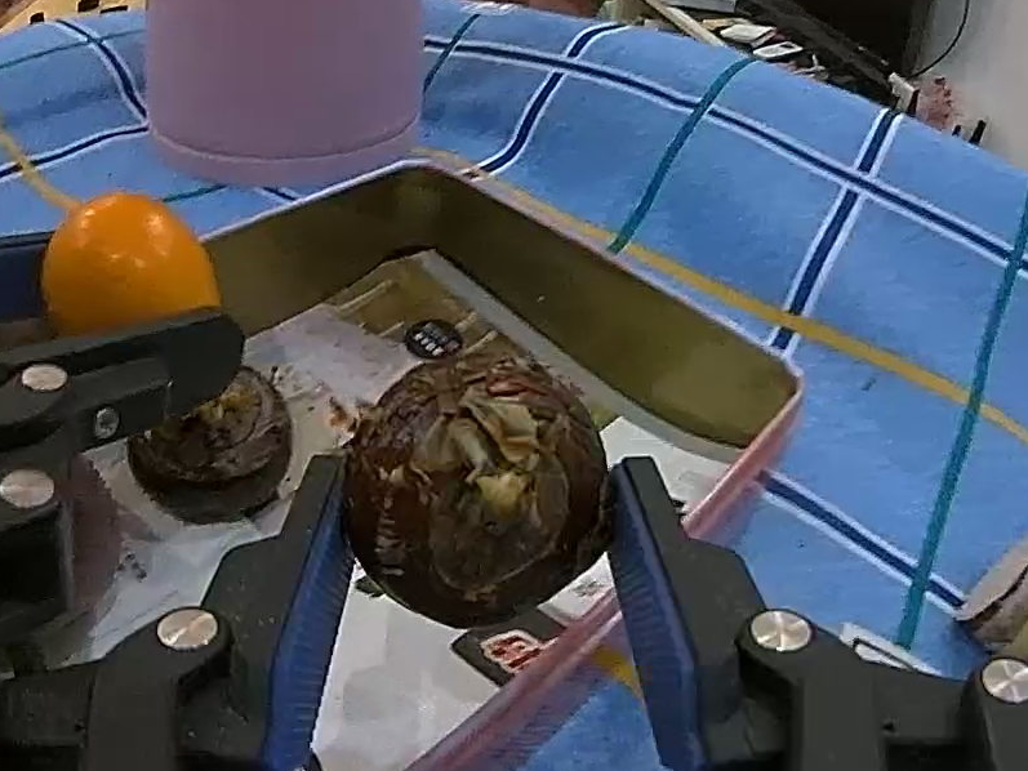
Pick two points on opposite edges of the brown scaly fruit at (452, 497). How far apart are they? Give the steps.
True size ≈ 3.8 cm
Edge pixels: (353, 547), (596, 426)
Apparent size = √((596 − 353)² + (547 − 426)²) = 271 px
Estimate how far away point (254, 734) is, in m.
0.067
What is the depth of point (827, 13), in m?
1.709
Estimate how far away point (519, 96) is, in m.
0.388
